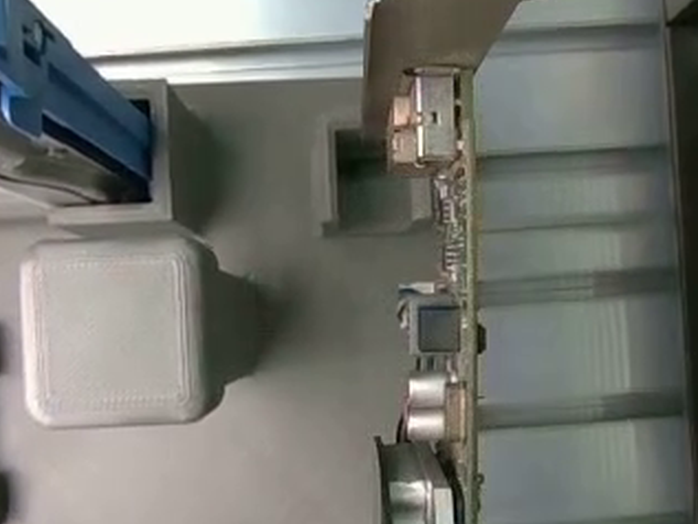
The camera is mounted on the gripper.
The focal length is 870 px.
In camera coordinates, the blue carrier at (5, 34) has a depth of 5.3in.
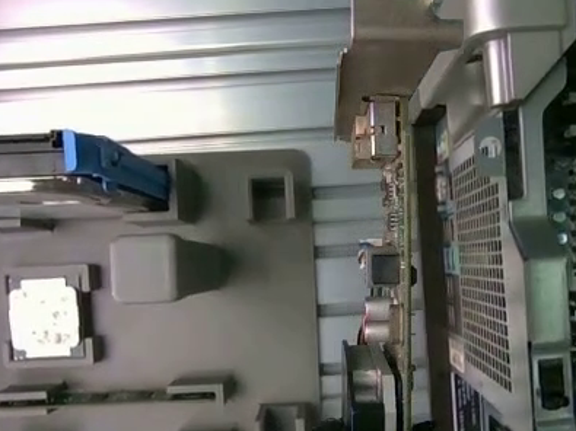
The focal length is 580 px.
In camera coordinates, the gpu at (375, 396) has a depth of 5.5in.
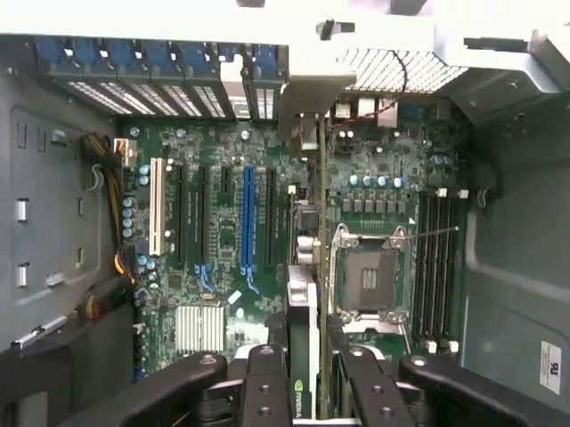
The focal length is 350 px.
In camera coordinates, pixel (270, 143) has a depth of 13.9in.
